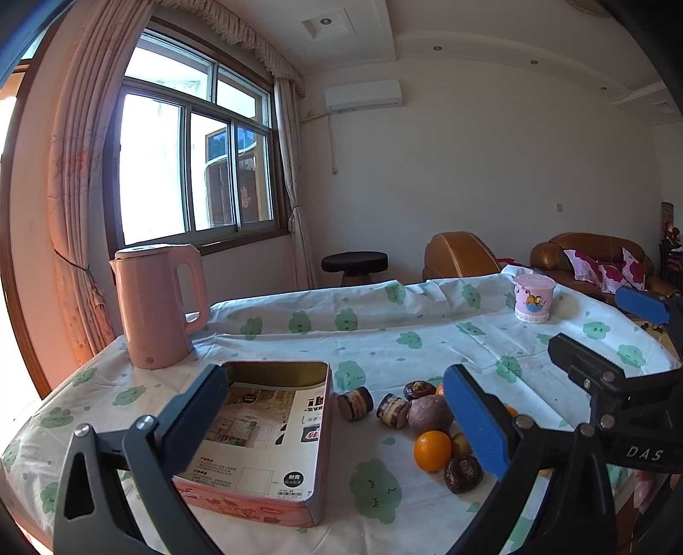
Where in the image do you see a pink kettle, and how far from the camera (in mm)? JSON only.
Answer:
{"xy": [156, 305], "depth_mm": 378}

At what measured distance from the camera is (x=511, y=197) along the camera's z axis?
6.754ft

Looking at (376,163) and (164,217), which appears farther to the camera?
(376,163)

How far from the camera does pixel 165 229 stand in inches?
47.37

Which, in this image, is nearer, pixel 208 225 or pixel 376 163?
pixel 208 225

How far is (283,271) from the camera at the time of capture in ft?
7.674

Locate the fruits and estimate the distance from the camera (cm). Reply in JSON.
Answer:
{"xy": [432, 444], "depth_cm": 18.7}

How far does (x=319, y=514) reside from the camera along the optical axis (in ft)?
0.479

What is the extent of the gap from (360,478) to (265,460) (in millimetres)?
95

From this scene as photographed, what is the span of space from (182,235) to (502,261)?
88.12 inches

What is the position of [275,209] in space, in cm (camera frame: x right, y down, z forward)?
(-54.5, -77.1, 230.7)

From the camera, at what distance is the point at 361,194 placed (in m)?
2.474

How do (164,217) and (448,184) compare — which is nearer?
(164,217)

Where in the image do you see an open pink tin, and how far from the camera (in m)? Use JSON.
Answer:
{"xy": [273, 427], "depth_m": 0.262}

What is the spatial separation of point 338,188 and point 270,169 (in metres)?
0.715

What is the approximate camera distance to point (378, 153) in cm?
231.4

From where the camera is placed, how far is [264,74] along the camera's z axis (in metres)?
1.731

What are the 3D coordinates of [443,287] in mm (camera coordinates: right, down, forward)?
(242, -10, 543)

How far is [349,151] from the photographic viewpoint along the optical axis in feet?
7.805

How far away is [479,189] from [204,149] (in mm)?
2426
